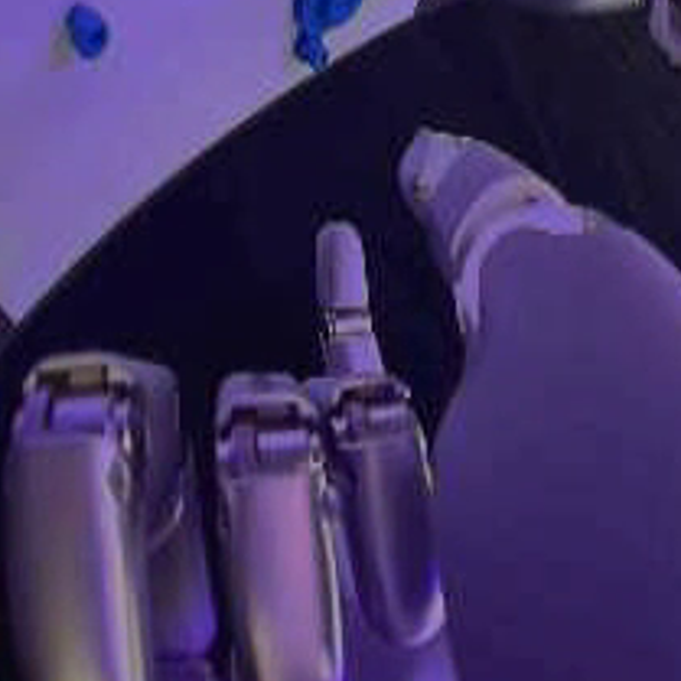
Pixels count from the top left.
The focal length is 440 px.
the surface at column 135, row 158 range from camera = 23.5 centimetres.
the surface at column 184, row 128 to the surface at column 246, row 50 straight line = 5.3 centimetres.
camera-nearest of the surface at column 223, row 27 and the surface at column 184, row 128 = The surface at column 223, row 27.
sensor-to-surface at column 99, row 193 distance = 22.9 centimetres.
